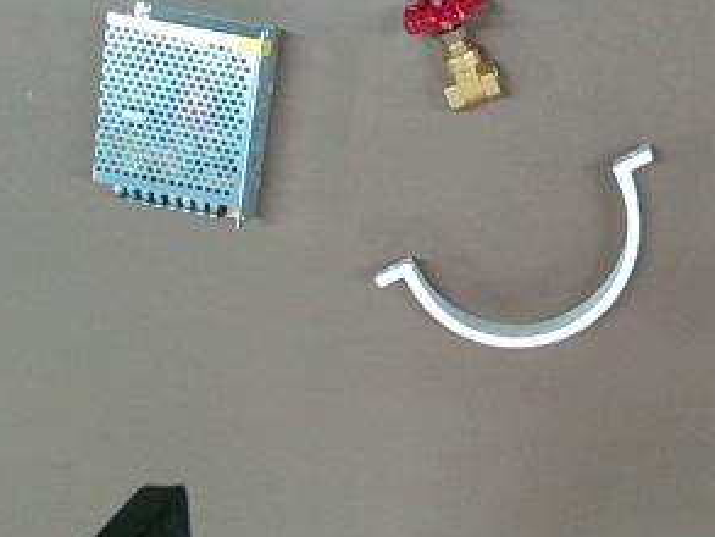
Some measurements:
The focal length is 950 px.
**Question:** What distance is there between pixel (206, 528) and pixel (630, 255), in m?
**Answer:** 0.376 meters

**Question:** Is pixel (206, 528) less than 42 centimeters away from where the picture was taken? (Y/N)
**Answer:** N

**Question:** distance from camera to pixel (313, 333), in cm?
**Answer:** 68.2 centimeters

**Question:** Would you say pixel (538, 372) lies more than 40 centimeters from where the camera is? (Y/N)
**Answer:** Y

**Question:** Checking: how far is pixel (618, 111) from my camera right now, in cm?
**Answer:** 59.1 centimeters

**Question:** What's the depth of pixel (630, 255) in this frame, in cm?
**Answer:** 59.6 centimeters

